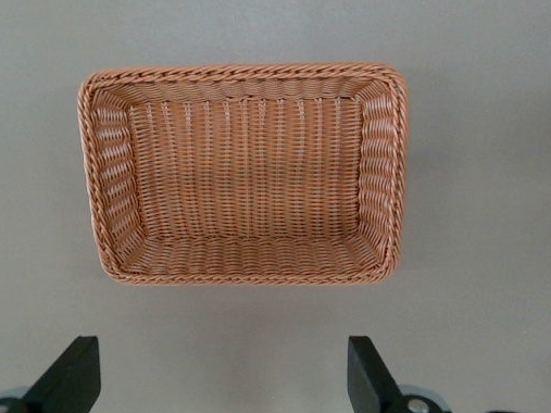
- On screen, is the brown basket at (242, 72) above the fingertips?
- yes
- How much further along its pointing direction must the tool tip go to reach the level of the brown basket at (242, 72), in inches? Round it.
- around 11 inches
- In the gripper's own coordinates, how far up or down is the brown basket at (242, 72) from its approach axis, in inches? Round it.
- 6 inches up
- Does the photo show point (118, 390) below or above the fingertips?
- below
